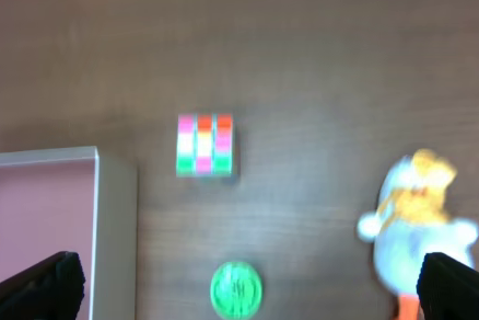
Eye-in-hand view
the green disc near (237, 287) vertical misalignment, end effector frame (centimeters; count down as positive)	19.9
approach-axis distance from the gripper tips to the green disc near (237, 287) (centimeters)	18.2
